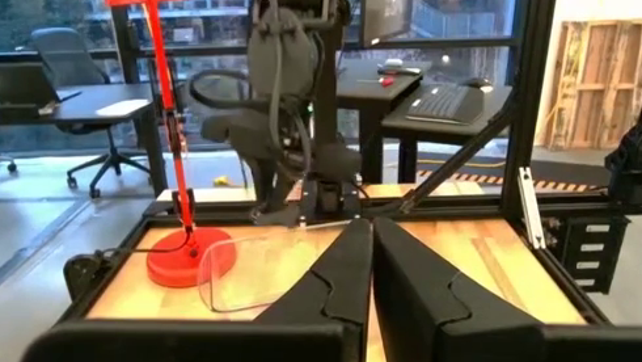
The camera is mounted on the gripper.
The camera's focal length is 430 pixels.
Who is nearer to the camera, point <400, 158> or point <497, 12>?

It looks like point <400, 158> is nearer.

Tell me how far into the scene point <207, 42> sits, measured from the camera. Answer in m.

Estimated at 3.39 m.

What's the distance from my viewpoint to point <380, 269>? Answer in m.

Roughly 0.09 m.

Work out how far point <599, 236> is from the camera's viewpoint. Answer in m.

Roughly 0.85 m.

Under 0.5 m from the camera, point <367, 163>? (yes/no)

no

